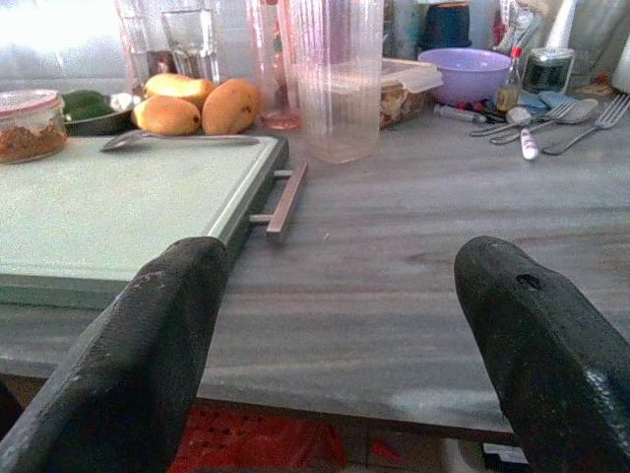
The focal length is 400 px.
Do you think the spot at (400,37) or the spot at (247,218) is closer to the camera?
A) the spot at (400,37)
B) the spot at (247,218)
B

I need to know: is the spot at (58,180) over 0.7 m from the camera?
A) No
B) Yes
A

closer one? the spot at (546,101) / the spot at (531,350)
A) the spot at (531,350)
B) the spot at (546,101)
A

